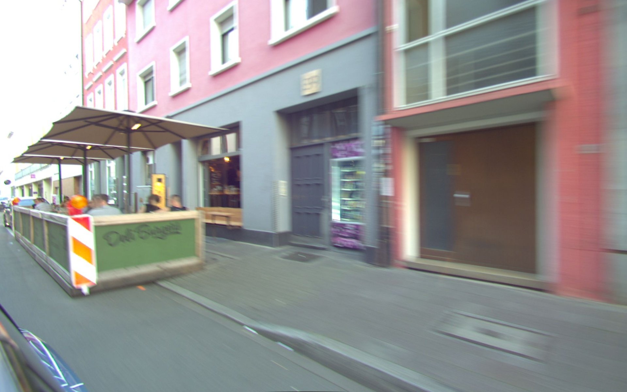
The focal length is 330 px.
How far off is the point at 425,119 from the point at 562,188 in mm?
1952

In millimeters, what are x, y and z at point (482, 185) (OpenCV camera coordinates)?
(2568, -139, 4820)

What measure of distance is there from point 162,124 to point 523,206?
671 cm

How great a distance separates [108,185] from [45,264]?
12.5m

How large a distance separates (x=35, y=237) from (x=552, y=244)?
415 inches

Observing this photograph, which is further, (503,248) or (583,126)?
(503,248)

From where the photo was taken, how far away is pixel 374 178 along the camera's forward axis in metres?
5.79

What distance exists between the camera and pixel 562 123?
3.86 metres

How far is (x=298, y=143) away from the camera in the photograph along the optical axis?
305 inches

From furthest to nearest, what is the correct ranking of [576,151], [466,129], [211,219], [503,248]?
[211,219] > [466,129] > [503,248] > [576,151]

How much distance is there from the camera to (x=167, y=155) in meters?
11.8

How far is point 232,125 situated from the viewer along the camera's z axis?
904 centimetres

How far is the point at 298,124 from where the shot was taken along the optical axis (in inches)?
309

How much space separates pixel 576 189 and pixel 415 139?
2294 mm

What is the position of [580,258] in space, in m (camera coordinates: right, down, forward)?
(3.19, 0.72, 3.83)

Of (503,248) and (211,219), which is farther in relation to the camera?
(211,219)

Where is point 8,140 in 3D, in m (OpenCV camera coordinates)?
(-56.54, -9.90, 61.35)

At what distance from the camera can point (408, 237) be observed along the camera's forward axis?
5.36 meters

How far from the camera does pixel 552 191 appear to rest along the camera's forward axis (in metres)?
4.26

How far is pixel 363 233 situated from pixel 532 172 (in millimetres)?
2706

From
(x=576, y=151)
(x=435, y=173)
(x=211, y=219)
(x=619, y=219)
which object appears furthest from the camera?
(x=211, y=219)

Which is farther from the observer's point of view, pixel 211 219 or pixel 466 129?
pixel 211 219

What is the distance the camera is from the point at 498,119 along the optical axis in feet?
14.6
